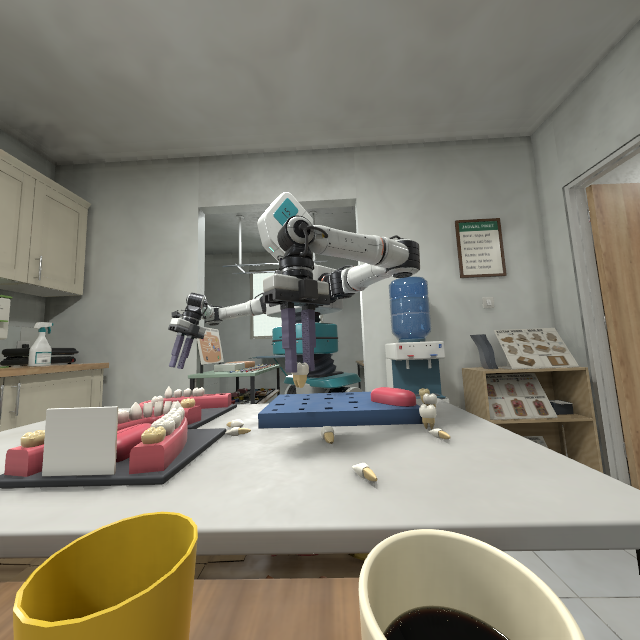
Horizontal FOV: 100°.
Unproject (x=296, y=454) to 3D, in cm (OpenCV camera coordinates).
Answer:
(-3.8, 21.7, 43.4)

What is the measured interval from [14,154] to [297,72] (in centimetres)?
219.0

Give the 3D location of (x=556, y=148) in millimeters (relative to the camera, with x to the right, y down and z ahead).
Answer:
(1709, -1239, 1944)

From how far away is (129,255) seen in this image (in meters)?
2.195

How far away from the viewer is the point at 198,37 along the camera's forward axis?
141.4cm

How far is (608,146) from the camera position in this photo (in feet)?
5.223

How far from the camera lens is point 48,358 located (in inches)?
65.13

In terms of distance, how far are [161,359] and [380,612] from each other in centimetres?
234.1

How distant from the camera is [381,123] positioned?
6.574ft

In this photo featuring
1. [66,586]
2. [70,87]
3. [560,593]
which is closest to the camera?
[66,586]

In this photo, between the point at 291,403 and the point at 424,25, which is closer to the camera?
the point at 291,403

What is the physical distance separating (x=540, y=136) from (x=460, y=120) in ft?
2.188

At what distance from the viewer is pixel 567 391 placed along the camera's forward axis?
1.829 metres

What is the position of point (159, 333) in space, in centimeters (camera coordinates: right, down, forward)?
(-126.2, 10.6, 211.7)

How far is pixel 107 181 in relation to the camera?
7.459ft

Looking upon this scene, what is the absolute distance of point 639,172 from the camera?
2.115 metres

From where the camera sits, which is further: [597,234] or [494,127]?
[494,127]

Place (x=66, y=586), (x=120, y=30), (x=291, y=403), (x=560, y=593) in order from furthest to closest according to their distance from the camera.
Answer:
1. (x=120, y=30)
2. (x=560, y=593)
3. (x=291, y=403)
4. (x=66, y=586)

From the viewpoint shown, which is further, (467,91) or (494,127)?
(494,127)

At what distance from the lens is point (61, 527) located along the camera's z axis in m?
0.269

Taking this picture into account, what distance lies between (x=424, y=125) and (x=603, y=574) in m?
2.698

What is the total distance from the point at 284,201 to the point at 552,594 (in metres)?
1.182

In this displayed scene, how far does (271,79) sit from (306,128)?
1.391ft
